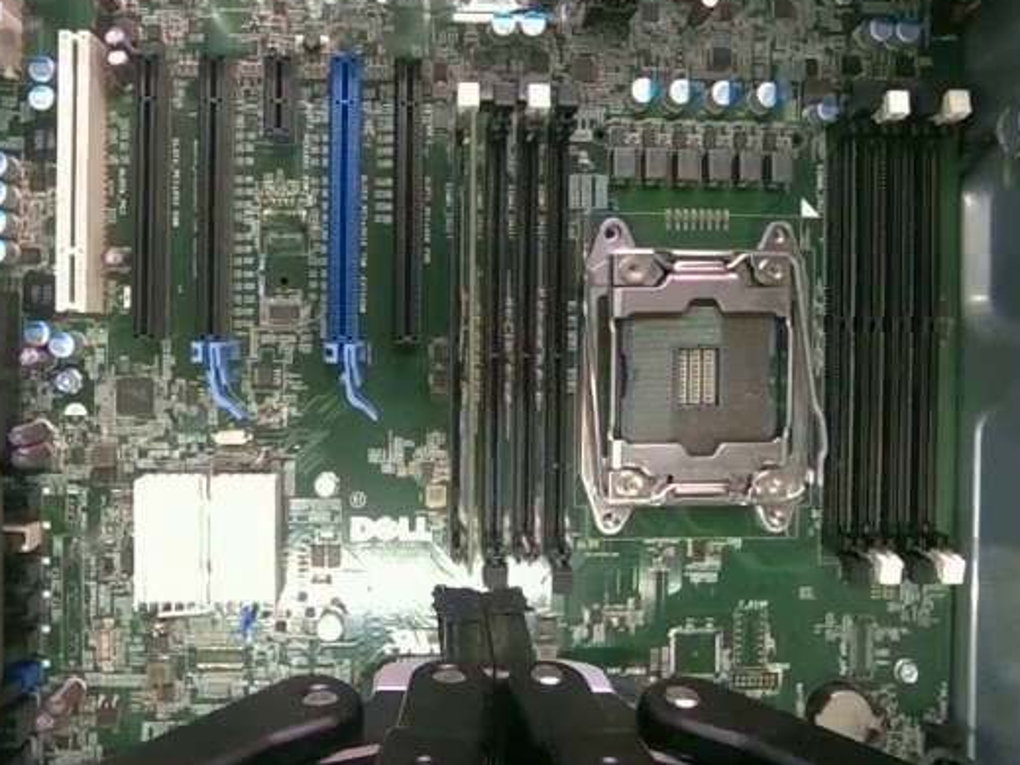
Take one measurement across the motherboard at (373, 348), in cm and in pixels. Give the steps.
Actual size ≈ 30.8 cm
Endpoints: (23, 359), (954, 331)
Apparent size = √((954 − 23)² + (359 − 331)²) = 931 px
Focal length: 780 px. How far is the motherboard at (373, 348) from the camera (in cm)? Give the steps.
Distance = focal length × actual size ÷ apparent size = 780 × 30.8 ÷ 931 = 25.8 cm
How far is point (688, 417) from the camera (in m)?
0.258
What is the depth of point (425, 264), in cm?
25.7
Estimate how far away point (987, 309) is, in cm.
25.6
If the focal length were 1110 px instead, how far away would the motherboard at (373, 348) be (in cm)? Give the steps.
Distance = focal length × actual size ÷ apparent size = 1110 × 30.8 ÷ 931 = 36.7 cm
